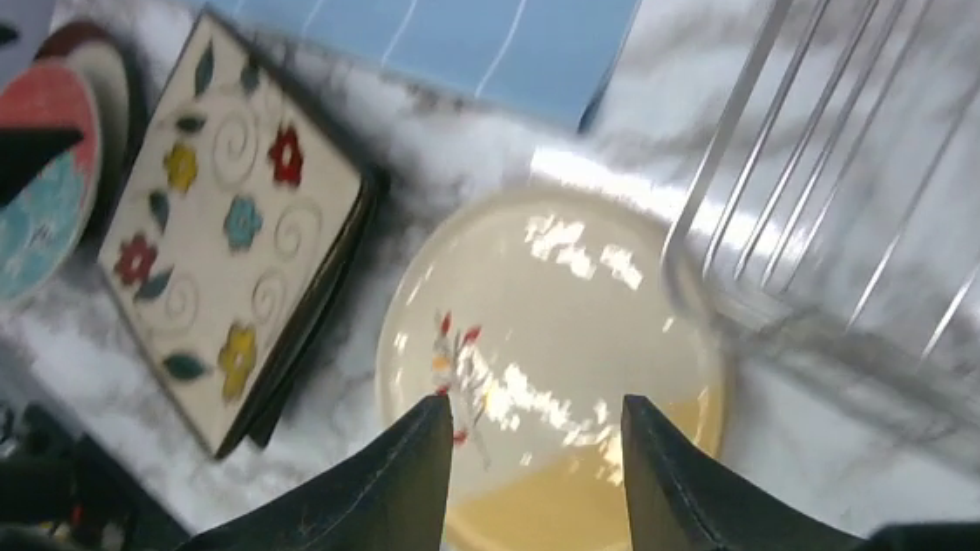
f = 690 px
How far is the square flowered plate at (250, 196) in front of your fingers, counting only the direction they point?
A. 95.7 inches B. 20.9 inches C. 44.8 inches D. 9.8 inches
D. 9.8 inches

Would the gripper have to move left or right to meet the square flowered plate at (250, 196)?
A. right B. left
B. left

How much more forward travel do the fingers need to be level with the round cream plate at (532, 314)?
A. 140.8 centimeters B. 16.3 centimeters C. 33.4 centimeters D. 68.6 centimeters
B. 16.3 centimeters

